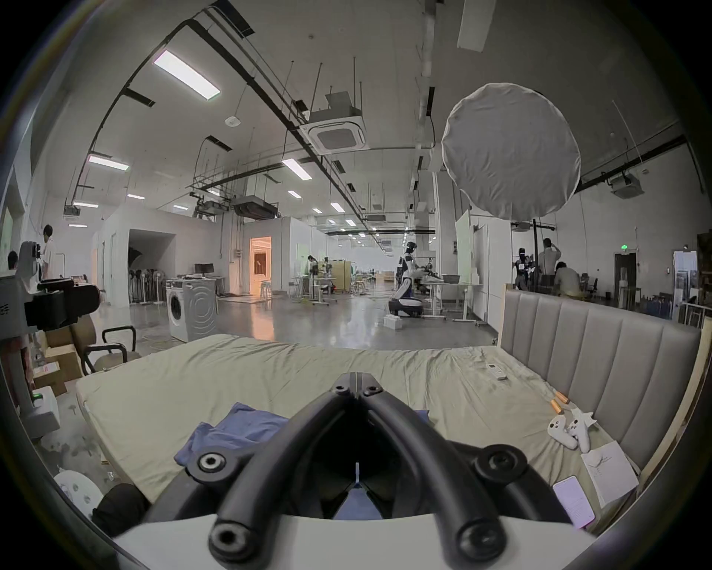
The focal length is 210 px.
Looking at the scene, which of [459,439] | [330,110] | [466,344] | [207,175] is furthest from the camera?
[207,175]

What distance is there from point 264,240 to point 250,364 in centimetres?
753.1

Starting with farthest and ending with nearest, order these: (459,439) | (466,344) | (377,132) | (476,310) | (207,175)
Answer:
(207,175), (377,132), (476,310), (466,344), (459,439)

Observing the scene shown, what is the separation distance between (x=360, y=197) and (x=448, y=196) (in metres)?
3.775

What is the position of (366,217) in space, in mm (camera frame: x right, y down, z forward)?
(390, -2663, 8017)

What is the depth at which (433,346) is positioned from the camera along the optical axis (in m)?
2.501

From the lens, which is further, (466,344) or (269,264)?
(269,264)

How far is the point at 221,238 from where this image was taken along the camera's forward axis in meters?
6.886

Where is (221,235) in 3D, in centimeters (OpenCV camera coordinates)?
(-519.5, -192.8, 688.2)

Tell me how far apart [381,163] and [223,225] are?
20.812ft

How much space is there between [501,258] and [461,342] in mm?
1338

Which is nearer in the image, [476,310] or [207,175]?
[476,310]

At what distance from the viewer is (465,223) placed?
3.833m

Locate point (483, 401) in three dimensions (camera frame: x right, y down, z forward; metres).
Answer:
(0.445, 0.408, 0.577)

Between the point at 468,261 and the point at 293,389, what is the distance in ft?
12.857

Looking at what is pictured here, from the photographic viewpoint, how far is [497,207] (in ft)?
3.520

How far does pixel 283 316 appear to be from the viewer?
438.8 cm

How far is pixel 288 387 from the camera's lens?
0.732 m

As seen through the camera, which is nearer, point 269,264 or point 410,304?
point 410,304

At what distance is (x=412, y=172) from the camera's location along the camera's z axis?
662.7cm

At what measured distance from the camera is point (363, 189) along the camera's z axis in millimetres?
8185

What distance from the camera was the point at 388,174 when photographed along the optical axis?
7265 millimetres

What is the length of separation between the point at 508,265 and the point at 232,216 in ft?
27.933
